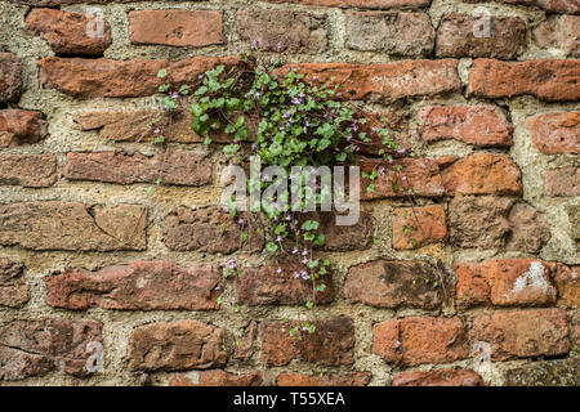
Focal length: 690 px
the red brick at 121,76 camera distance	89.5 centimeters
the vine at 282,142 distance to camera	87.5 centimeters
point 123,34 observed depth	90.1 centimeters
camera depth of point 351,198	89.8 centimeters
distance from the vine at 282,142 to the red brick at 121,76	22.7 centimeters
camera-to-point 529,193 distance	90.9 centimeters
